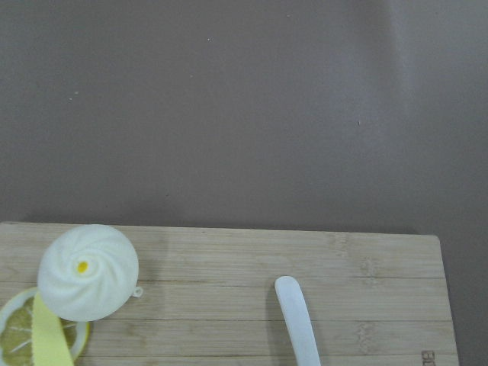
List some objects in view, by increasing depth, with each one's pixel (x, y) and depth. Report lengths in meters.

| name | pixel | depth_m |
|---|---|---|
| white steamed bun toy | [89, 271] | 0.207 |
| yellow strip | [49, 347] | 0.218 |
| lemon slice | [16, 316] | 0.225 |
| white plastic knife | [291, 300] | 0.245 |
| wooden cutting board | [209, 298] | 0.250 |

